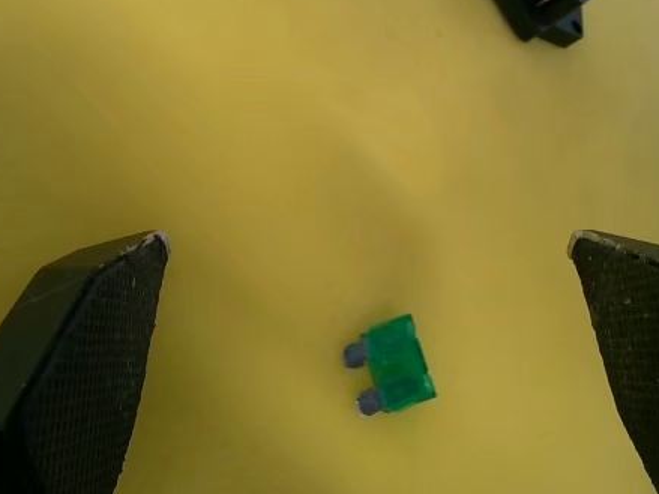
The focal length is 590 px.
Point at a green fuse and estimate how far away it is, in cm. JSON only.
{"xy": [391, 349], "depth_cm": 12.3}
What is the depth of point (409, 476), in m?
0.12
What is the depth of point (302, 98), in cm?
13.9
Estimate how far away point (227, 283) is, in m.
0.11
